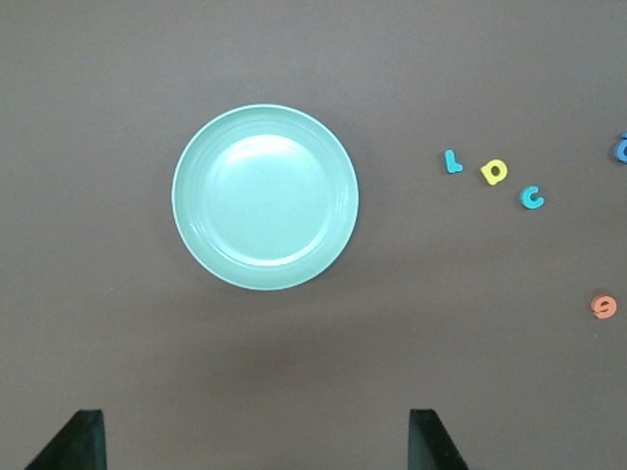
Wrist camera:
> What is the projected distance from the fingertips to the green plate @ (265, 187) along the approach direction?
It's 40.5 cm.
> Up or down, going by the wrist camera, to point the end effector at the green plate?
I'd say up.
